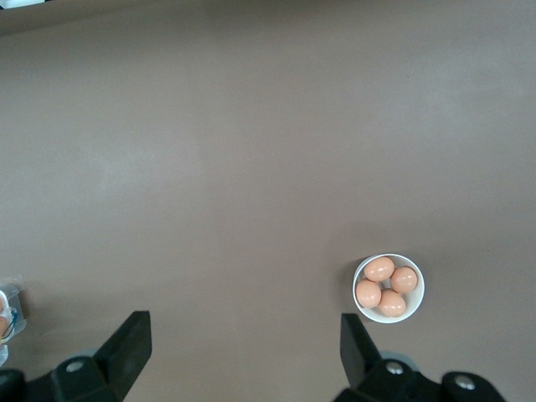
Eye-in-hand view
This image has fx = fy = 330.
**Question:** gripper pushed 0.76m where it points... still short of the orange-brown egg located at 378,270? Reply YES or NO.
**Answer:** NO

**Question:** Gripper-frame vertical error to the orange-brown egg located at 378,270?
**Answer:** 0.095m down

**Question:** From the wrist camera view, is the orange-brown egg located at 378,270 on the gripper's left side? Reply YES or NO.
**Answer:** NO

